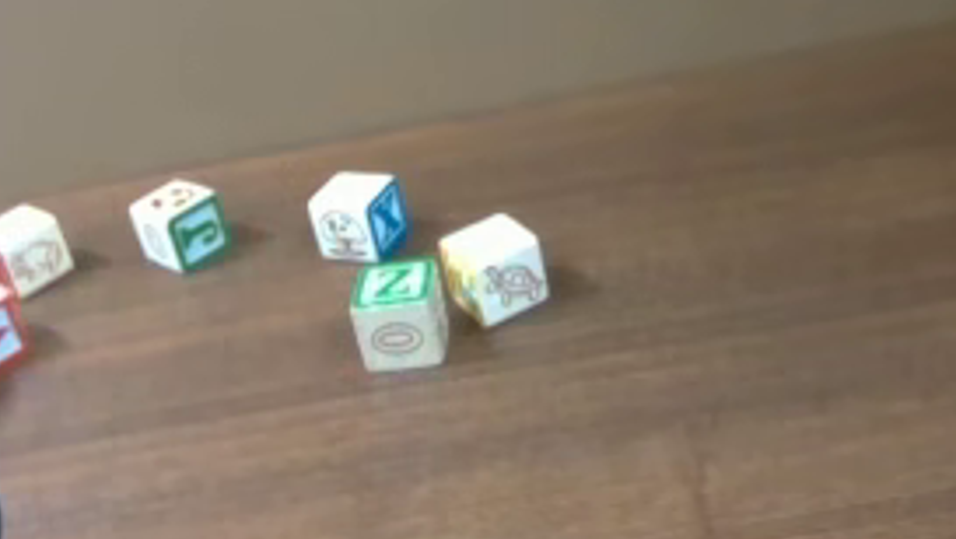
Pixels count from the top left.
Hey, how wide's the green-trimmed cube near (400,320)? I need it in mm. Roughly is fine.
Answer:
34 mm.
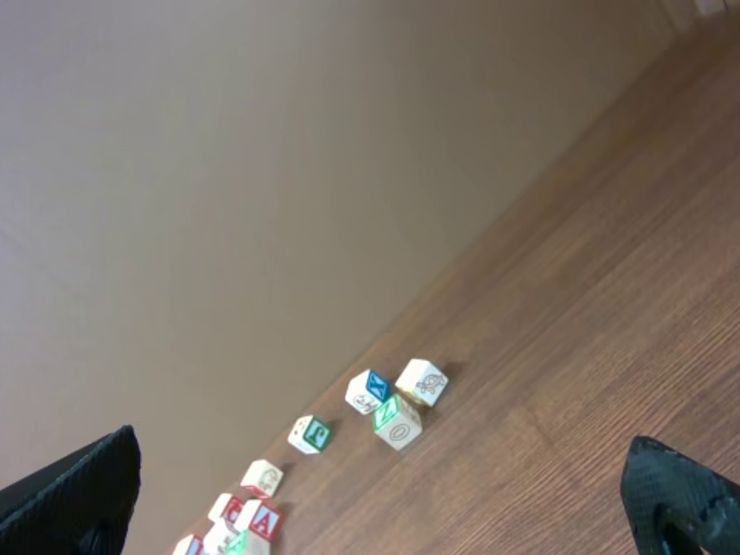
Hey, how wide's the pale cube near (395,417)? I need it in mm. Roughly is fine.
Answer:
38 mm.
